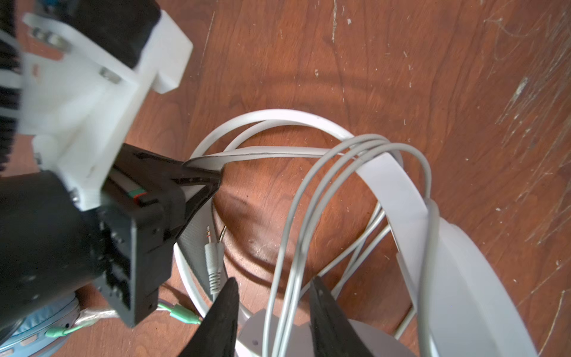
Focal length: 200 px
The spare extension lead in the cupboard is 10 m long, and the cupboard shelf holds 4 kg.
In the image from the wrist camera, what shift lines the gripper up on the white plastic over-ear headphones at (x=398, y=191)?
6.8 centimetres right; 3.2 centimetres up
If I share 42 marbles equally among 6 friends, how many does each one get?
Each friend gets 7 marbles.
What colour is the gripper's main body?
Black
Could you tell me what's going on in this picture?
A black robotic gripper with a white bracket is beside a curved white headband and looped pale cables on a scratched surface.
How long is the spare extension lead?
10 m
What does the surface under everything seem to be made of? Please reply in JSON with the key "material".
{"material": "wood"}
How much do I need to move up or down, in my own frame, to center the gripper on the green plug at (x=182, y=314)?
13.1 centimetres down
